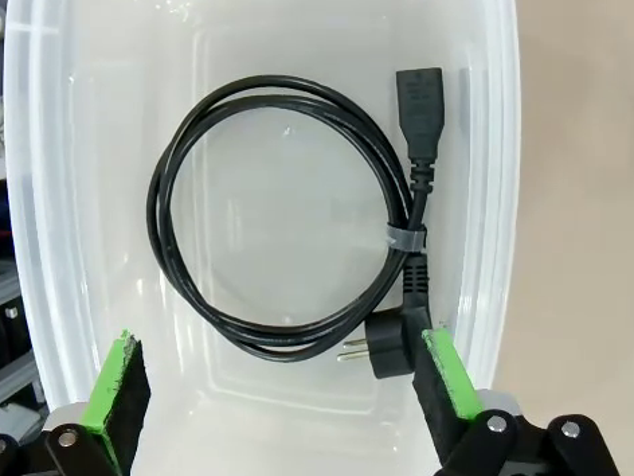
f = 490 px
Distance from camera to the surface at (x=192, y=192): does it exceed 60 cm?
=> Nope.
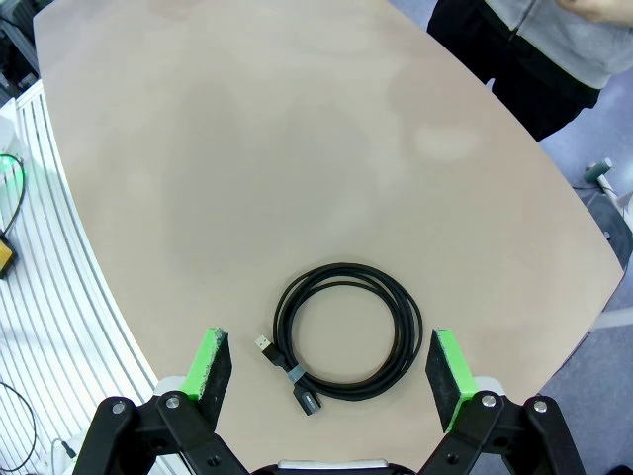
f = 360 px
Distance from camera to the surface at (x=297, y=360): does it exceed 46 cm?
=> Nope.
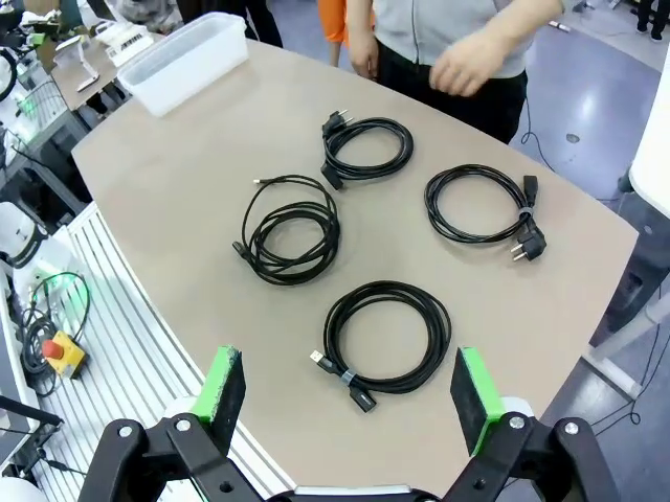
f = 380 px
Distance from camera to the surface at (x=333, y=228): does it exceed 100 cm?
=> Nope.
